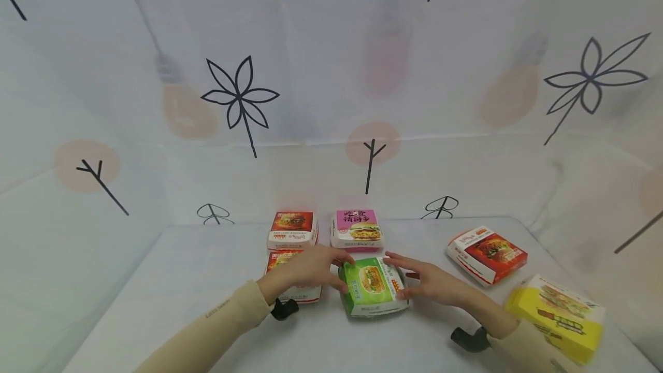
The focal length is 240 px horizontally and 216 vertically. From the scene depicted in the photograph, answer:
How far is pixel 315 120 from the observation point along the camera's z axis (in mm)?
477

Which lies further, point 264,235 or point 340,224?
point 264,235

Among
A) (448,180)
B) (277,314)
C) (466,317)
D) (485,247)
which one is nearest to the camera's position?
(277,314)

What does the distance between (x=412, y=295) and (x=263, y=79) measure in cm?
50.3

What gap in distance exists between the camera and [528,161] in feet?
1.747

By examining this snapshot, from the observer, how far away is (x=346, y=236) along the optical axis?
572 mm

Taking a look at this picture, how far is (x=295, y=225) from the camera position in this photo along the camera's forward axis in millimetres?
600

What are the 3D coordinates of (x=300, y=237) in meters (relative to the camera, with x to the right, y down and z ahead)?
(-0.052, 0.133, 0.574)

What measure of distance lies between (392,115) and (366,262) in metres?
0.337

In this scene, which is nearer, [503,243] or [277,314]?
[277,314]

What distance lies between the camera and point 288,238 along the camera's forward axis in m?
0.576

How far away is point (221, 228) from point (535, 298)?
728mm

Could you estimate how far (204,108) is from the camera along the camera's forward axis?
0.465 meters

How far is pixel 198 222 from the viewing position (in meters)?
0.701

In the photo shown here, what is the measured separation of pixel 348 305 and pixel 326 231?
23.5 cm

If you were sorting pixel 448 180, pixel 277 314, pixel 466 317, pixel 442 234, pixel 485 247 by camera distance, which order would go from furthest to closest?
1. pixel 442 234
2. pixel 448 180
3. pixel 485 247
4. pixel 466 317
5. pixel 277 314

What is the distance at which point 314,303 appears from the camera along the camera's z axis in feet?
1.664

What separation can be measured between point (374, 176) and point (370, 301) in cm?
29.6

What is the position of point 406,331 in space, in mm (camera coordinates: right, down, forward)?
(152, 291, 440)

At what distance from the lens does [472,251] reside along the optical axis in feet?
1.696

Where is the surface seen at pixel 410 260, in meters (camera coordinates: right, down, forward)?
(0.174, 0.163, 0.481)

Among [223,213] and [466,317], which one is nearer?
[466,317]

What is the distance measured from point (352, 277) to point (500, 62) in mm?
506
